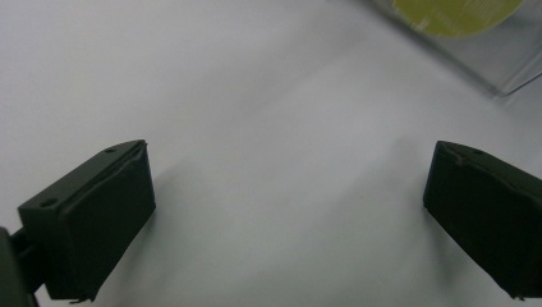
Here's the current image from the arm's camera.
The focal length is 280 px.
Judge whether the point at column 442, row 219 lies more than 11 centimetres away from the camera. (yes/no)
no
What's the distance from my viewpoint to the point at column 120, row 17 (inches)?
around 5.2 inches
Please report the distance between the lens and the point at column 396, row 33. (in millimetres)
around 129 millimetres
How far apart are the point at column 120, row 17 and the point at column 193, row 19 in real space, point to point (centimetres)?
around 3.6 centimetres
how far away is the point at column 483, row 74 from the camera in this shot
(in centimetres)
around 12.0 centimetres
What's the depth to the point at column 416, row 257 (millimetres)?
around 90 millimetres
